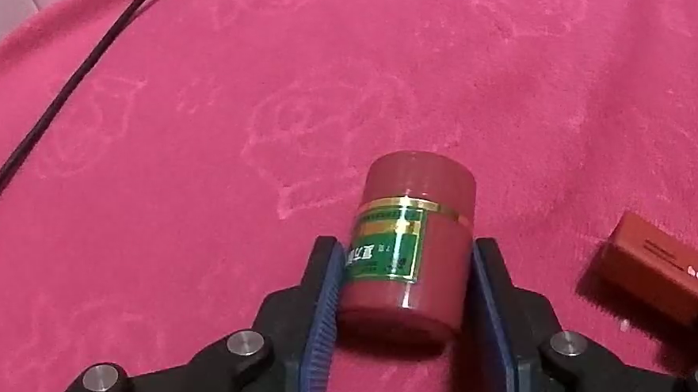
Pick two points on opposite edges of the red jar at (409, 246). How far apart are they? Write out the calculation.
True size ~ 2.7 cm
Edges: (351, 238), (470, 255)
Apparent size = sqrt((470 - 351)**2 + (255 - 238)**2) = 120 px
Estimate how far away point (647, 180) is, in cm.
13.9
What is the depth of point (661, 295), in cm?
10.3
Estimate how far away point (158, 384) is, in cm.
6.9
